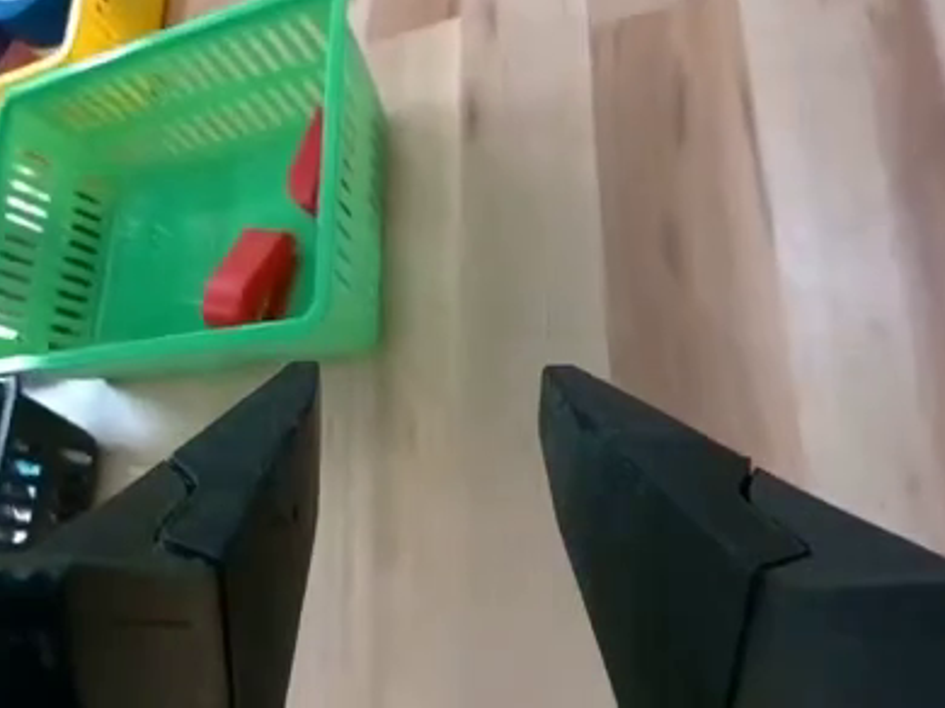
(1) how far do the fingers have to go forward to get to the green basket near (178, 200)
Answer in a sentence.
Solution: Ignoring sideways offset, the green basket near (178, 200) is ahead of the fingertips along the gripper's pointing direction by 21.8 centimetres.
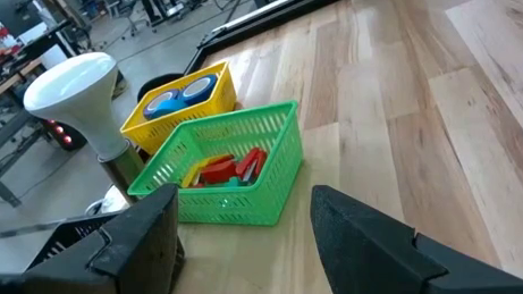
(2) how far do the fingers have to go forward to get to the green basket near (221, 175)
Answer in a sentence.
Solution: Ignoring sideways offset, the green basket near (221, 175) is ahead of the fingertips along the gripper's pointing direction by 26.2 centimetres.
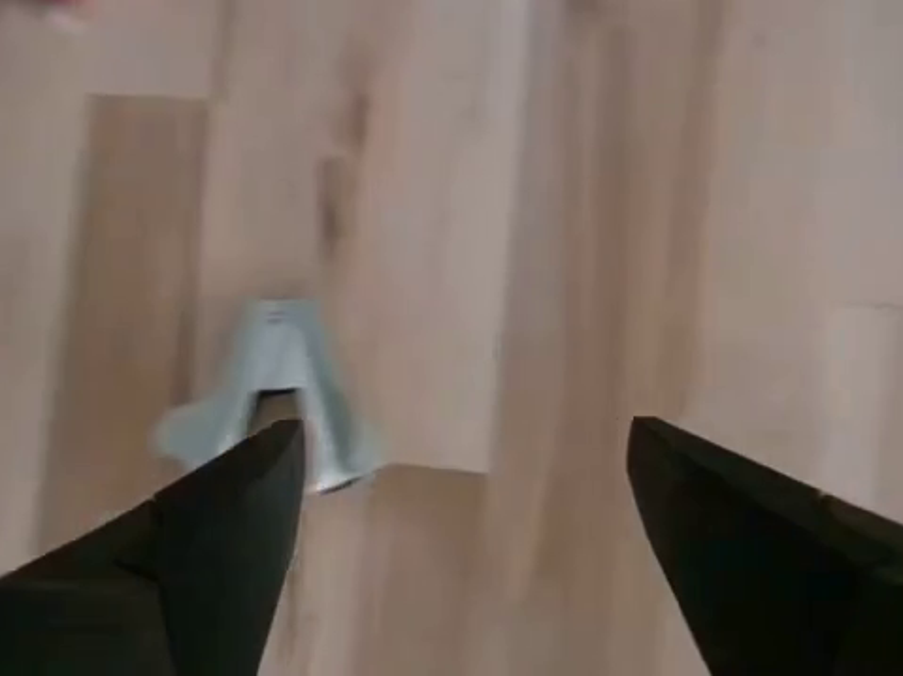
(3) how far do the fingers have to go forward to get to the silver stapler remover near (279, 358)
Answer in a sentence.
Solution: Ignoring sideways offset, the silver stapler remover near (279, 358) is ahead of the fingertips along the gripper's pointing direction by 6.8 centimetres.
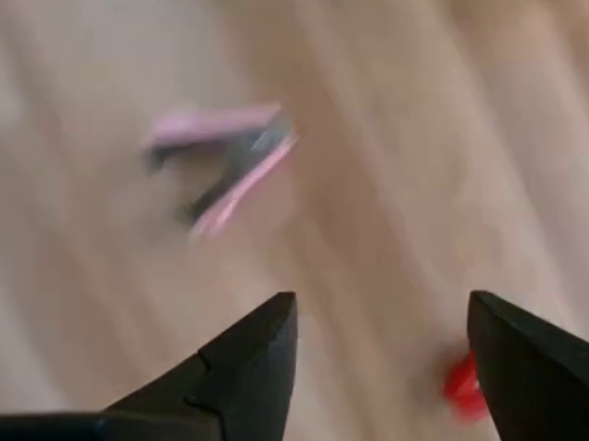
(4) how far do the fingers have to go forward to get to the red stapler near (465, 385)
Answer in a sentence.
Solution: Ignoring sideways offset, the red stapler near (465, 385) is ahead of the fingertips along the gripper's pointing direction by 7.5 centimetres.
